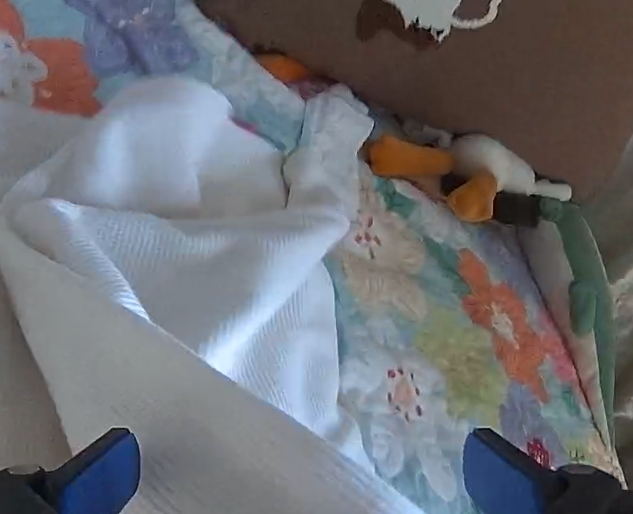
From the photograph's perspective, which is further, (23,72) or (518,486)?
(23,72)

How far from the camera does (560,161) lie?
75.5 centimetres

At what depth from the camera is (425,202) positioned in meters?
0.636

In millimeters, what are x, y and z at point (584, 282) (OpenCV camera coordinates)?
(360, 29, 735)

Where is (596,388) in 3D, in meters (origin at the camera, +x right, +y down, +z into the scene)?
(0.364, 0.163, 0.690)

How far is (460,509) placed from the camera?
1.319ft

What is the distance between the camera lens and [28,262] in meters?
0.200

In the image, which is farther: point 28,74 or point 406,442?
point 406,442

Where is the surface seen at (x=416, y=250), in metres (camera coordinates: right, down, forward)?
(0.100, -0.007, 0.585)

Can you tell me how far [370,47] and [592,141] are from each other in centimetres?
37.4

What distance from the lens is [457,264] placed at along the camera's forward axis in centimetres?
63.4

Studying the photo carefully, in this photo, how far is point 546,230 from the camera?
2.591 ft

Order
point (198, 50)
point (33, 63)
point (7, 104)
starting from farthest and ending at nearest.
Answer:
point (198, 50)
point (33, 63)
point (7, 104)

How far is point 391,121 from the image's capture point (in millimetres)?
720

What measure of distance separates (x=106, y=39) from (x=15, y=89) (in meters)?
0.112

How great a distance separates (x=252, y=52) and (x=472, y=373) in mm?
370

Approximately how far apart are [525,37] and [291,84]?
0.272 metres

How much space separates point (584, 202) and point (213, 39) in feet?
1.992

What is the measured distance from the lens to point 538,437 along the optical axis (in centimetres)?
56.2

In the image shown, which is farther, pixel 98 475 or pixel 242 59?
pixel 242 59

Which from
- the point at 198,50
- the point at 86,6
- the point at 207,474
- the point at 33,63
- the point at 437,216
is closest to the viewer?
the point at 207,474

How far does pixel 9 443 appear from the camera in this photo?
0.647ft

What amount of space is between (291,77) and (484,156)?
257 millimetres
